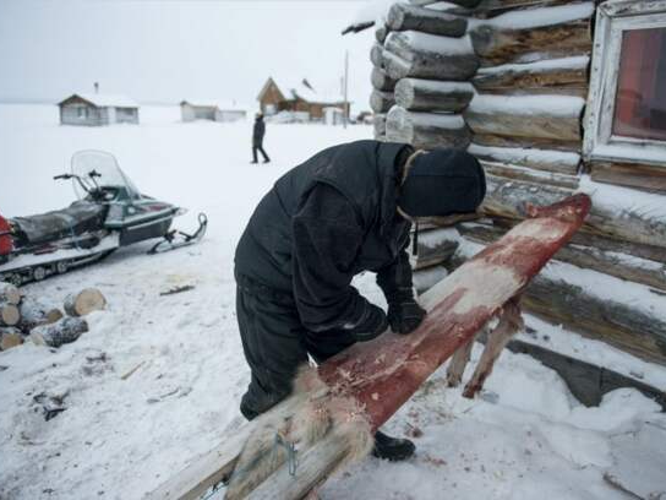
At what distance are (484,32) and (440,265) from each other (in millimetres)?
2029

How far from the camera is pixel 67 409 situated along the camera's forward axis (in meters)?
3.42

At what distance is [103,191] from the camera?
277 inches

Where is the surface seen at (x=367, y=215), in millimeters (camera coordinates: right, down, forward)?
(147, -146, 1887)

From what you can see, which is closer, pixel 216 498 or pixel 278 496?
pixel 278 496

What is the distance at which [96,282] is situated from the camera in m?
5.99

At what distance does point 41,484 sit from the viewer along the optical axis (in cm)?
275

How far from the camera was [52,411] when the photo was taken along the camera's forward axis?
3371 millimetres

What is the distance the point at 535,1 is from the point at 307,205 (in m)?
2.79

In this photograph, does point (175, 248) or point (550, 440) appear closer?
point (550, 440)

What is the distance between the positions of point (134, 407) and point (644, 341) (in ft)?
12.2

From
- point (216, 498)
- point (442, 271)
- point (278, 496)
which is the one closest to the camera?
point (278, 496)

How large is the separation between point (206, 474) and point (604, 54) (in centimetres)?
345

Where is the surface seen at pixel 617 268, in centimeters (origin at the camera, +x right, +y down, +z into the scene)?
(204, 14, 319)

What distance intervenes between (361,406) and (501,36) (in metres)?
3.16

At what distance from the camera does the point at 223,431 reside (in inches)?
125

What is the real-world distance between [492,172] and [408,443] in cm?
233

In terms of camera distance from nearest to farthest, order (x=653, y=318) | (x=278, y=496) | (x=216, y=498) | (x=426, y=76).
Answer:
(x=278, y=496), (x=216, y=498), (x=653, y=318), (x=426, y=76)

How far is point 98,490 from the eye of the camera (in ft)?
8.89

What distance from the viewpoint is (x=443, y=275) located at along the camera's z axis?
14.1ft

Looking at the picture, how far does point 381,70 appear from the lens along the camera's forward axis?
3928 mm

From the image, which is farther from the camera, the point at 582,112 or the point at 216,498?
the point at 582,112

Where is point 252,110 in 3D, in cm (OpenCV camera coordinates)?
(-1088, -1893, 6198)
